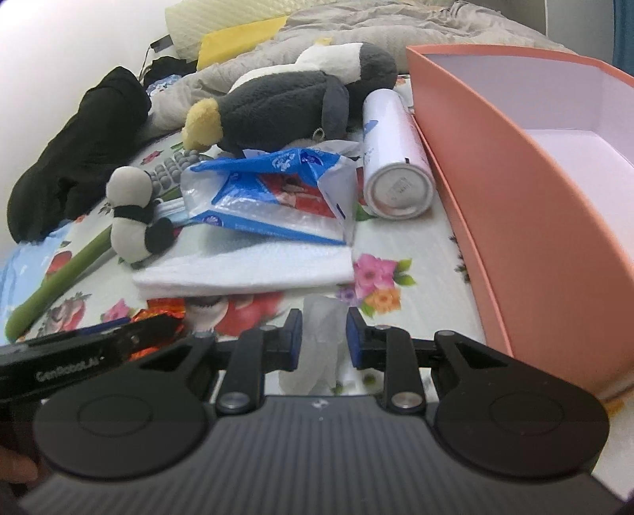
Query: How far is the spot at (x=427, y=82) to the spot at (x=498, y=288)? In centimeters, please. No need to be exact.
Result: 19
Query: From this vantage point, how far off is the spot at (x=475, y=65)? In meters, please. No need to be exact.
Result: 0.26
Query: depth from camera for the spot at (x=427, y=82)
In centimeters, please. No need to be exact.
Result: 22
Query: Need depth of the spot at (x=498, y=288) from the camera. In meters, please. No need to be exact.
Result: 0.14
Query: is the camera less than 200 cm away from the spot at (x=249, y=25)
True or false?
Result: True.
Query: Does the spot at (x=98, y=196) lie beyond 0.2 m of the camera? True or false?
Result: True.
